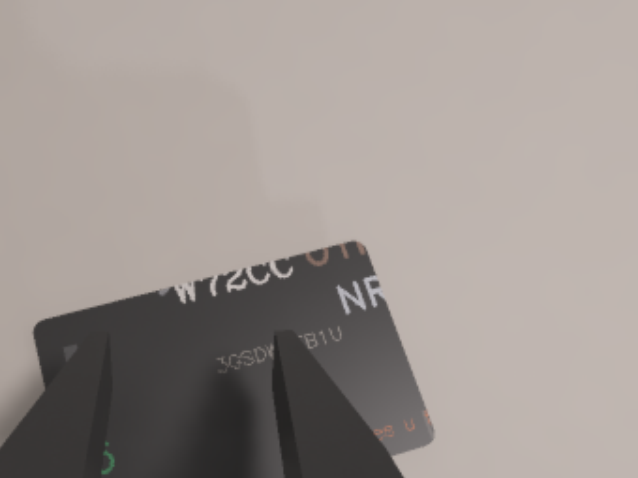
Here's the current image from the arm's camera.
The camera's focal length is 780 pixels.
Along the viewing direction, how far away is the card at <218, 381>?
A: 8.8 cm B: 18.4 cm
B
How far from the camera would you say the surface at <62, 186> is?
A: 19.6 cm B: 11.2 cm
A
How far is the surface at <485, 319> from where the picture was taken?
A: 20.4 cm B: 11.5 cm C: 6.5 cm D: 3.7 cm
A
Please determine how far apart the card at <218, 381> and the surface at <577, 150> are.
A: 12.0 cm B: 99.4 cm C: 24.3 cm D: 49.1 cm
A
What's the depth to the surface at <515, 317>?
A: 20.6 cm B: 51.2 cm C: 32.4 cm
A
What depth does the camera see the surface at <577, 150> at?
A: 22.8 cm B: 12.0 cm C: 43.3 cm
A
